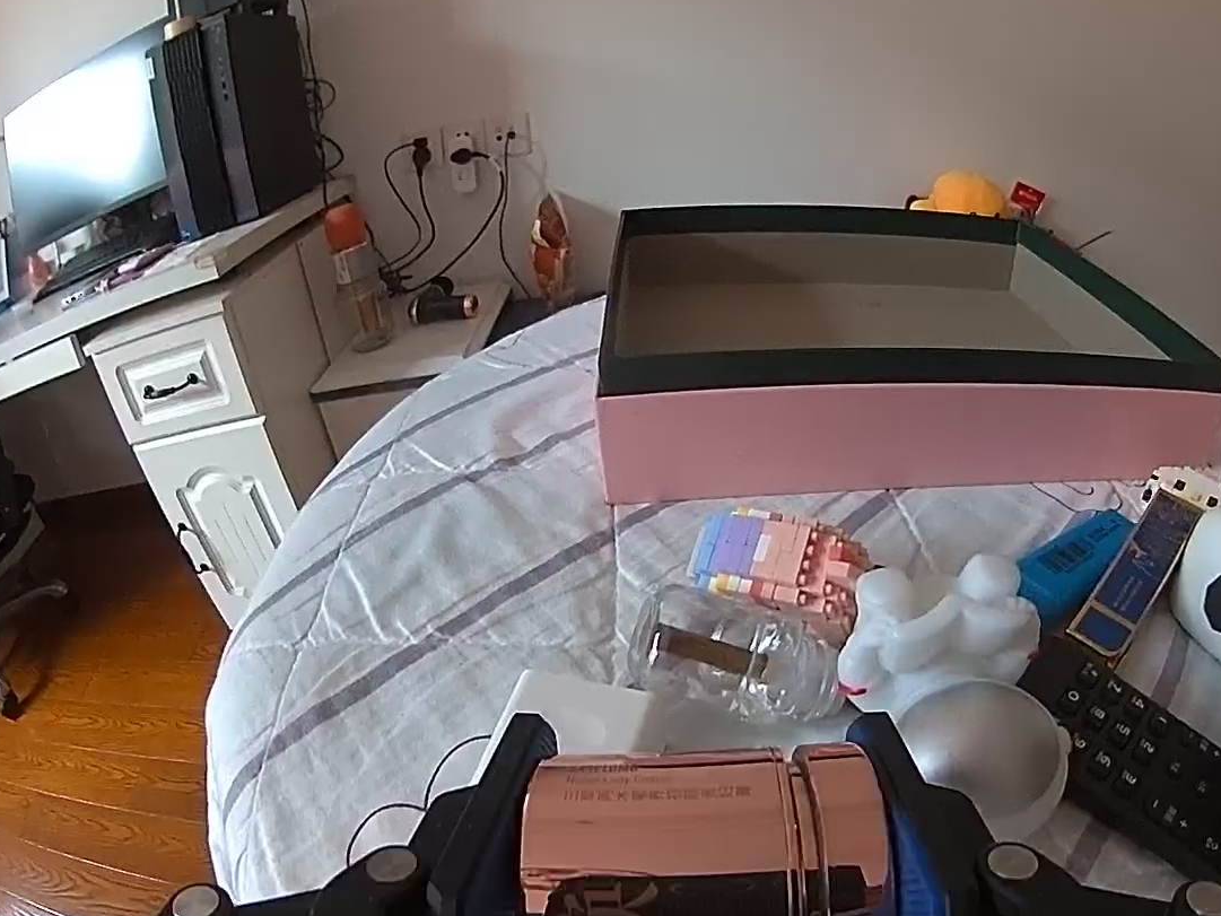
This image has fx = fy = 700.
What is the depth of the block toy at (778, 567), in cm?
18.9
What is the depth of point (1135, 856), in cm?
14.1
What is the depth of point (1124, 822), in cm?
14.4
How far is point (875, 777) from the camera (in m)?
0.095
